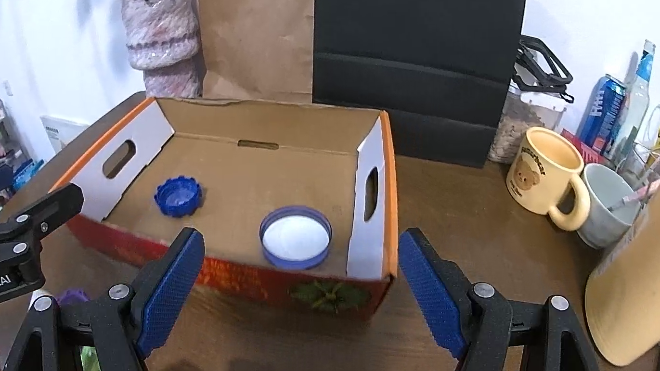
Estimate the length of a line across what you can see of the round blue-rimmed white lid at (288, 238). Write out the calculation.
True size: about 6.8 cm
Edge pixels: (259, 238), (331, 238)
Size in pixels = 331 - 259 = 72 px
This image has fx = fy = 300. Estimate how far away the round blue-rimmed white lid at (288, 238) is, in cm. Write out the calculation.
Distance = focal length * true size / size in pixels = 300 * 6.8 / 72 = 28.3 cm
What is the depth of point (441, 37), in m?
0.293
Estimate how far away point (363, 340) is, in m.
0.192
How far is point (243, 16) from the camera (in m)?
0.395
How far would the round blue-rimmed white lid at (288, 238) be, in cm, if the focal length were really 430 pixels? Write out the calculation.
Distance = focal length * true size / size in pixels = 430 * 6.8 / 72 = 40.6 cm
